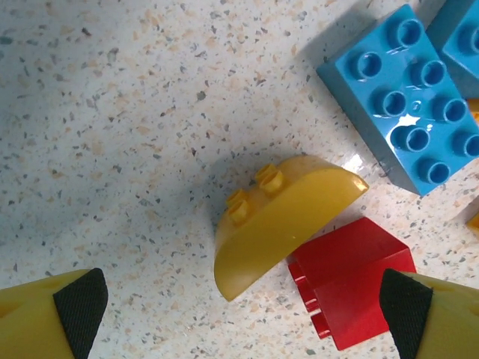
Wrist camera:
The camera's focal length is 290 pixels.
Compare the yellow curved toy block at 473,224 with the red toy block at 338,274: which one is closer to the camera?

The red toy block

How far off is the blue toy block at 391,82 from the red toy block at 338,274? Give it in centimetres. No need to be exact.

7 cm

